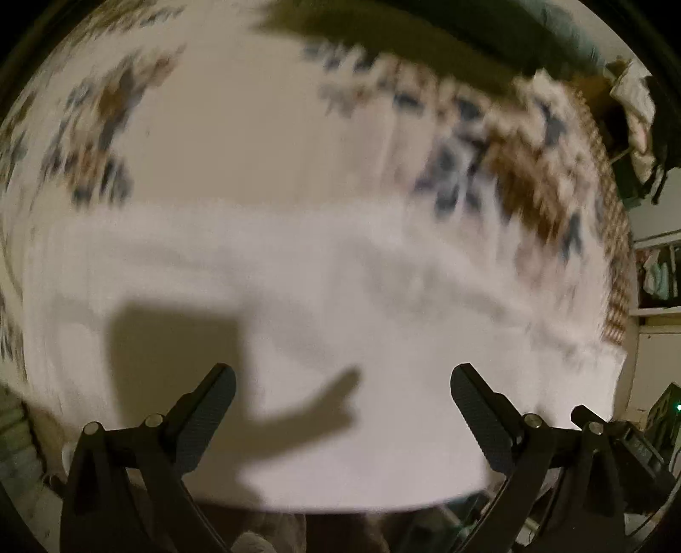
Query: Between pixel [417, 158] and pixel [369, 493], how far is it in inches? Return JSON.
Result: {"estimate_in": 11.0}
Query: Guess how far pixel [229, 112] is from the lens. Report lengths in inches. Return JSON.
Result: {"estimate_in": 6.1}
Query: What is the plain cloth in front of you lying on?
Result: A floral bed cover
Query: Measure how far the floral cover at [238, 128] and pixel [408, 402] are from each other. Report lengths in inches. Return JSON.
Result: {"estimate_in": 9.4}
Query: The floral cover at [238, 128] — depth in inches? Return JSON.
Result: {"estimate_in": 6.2}
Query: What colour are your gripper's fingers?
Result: Your gripper's fingers are black.
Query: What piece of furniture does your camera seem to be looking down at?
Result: A bed
